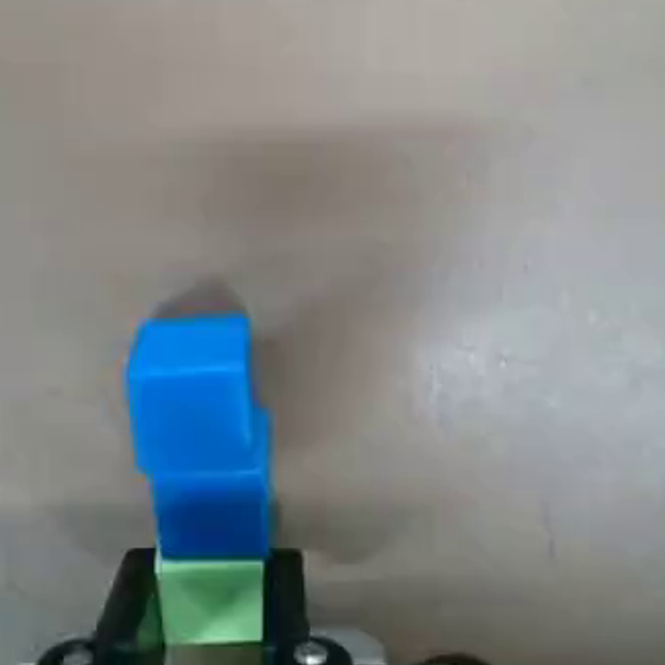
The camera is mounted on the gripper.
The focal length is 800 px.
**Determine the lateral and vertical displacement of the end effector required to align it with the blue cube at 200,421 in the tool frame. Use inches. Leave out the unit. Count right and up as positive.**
0.0, 1.6

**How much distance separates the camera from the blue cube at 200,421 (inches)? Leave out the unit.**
4.6

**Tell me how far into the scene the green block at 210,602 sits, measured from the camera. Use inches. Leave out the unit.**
5.3

